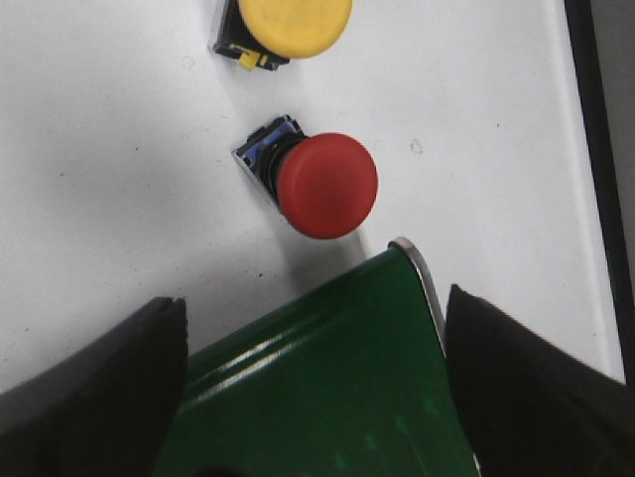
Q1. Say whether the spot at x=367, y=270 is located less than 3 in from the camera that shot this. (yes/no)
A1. no

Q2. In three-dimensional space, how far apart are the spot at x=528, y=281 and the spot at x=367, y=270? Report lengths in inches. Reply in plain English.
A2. Straight-line distance, the spot at x=528, y=281 to the spot at x=367, y=270: 6.7 in.

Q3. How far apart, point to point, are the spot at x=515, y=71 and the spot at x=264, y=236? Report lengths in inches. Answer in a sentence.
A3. The segment joining the spot at x=515, y=71 and the spot at x=264, y=236 has a length of 6.8 in.

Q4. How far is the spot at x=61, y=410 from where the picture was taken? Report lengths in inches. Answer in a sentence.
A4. The camera depth at the spot at x=61, y=410 is 2.7 in.

